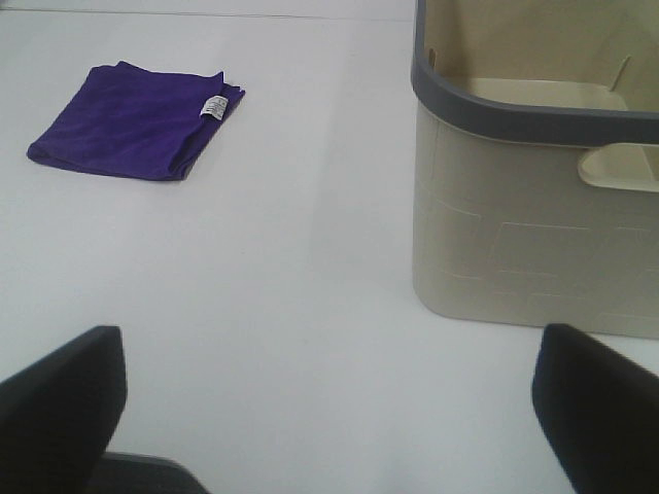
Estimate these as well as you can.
Find the depth of the spot at (198, 382). In centimeters, please. 37.8
Find the depth of the spot at (396, 118). In centimeters, please. 56.4
Does the spot at (517, 175) lie farther from the camera than the spot at (371, 140)? Yes or no? No.
How far is the folded towel at (129, 124) from me, looking through this camera, in centimeters? 55.5
checking depth order, the spot at (414, 385) or the spot at (81, 118) nearer the camera? spot at (414, 385)
Straight-line distance, the folded towel at (129, 124) to the spot at (396, 118), in centimeters? 28.8
the depth at the spot at (147, 77), in centimeters? 61.4
What's the spatial distance between the spot at (371, 140) and the spot at (414, 385), in centimeters? 26.8
